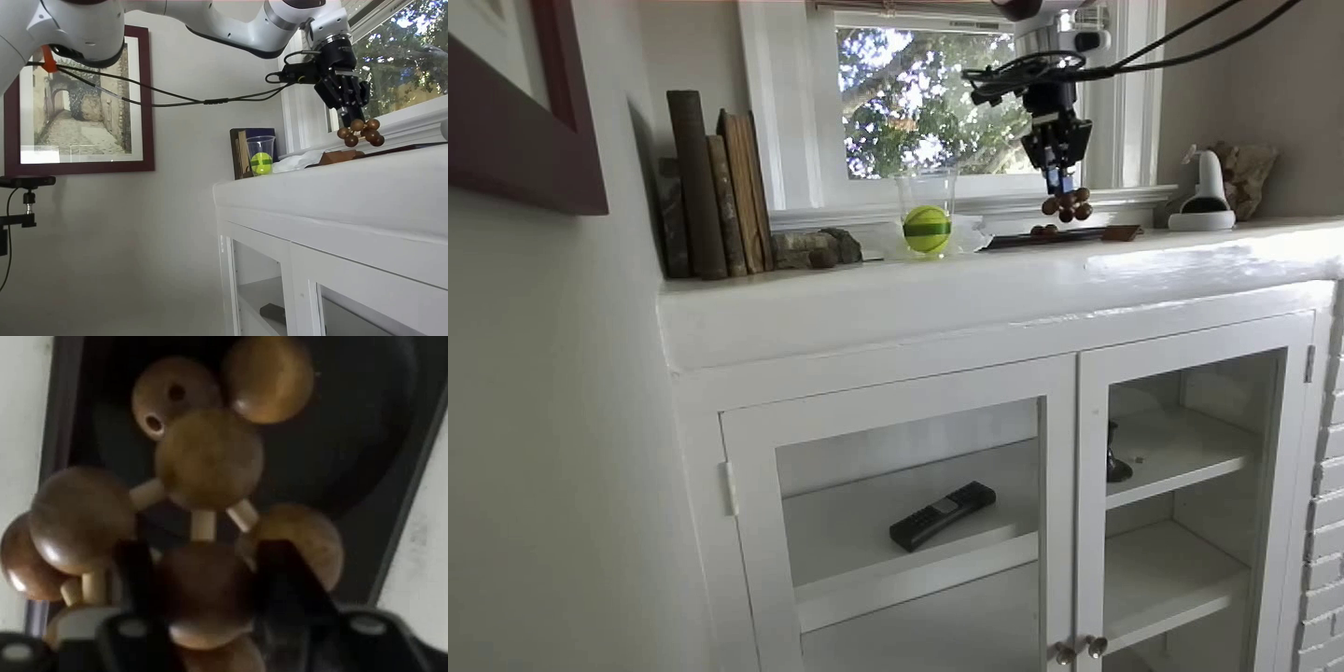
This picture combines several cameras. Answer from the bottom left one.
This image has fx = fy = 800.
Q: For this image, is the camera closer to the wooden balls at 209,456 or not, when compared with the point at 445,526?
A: Yes.
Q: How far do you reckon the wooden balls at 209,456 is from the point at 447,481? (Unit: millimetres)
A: Approximately 113 mm.
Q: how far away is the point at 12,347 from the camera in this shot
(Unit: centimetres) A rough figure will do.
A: Approximately 21 cm.
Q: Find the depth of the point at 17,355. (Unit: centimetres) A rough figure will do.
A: Approximately 22 cm.
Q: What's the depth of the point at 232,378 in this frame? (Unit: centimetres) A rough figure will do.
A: Approximately 21 cm.
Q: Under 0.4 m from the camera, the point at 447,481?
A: Yes.
